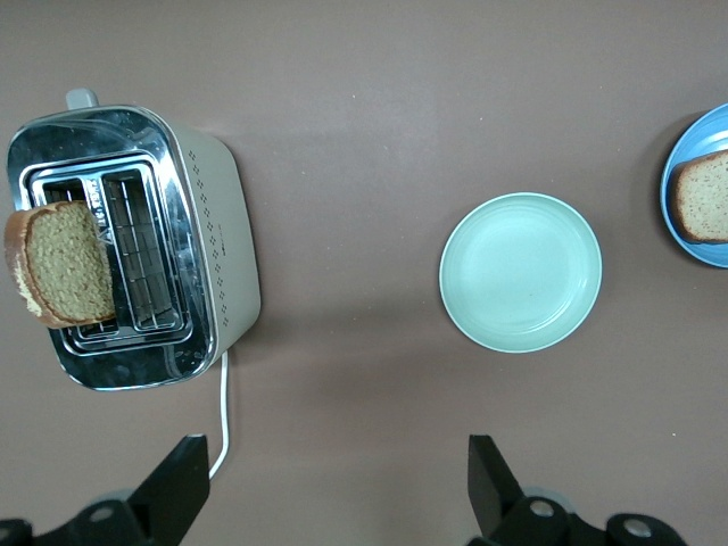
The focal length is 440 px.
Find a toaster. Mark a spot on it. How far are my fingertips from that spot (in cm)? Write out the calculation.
Where the fingertips would meet: at (340, 444), depth ~ 16.4 cm
Toaster: at (216, 257), depth ~ 41.7 cm
Forward = object depth - fingertip depth = 41.7 - 16.4 = 25.3 cm
Right of the fingertips ~ -13.3 cm
Down from the fingertips ~ -8.1 cm
Straight-line distance = sqrt(forward**2 + right**2 + down**2) = sqrt(25.3**2 + (-13.3)**2 + (-8.1)**2) = 29.7 cm
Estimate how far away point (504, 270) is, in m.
0.56
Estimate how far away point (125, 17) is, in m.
0.52
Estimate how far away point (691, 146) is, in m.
0.52
